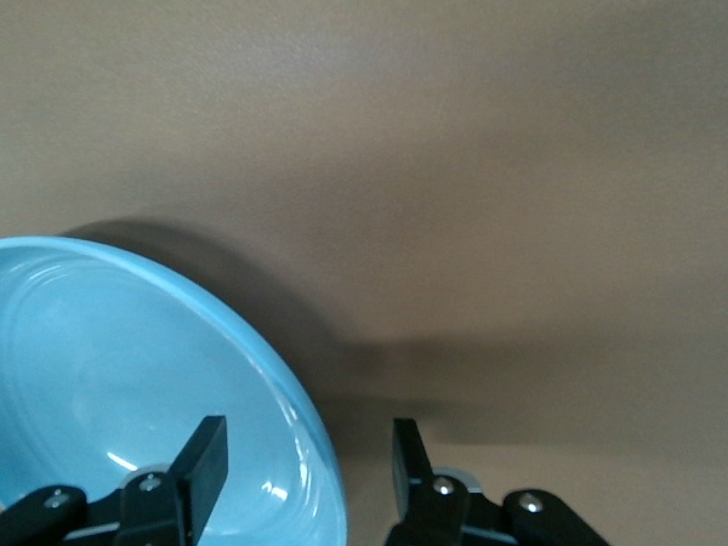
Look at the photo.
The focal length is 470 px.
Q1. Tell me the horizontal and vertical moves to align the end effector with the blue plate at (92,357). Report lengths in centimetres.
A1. Approximately 9.6 centimetres to the left and 1.9 centimetres up.

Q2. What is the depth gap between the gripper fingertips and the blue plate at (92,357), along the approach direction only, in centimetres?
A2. Estimated 3.9 centimetres.

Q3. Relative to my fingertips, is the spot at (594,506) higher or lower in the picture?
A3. The spot at (594,506) is lower in the picture.

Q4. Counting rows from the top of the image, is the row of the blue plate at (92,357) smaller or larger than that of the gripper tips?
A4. The row number is smaller for the blue plate at (92,357).

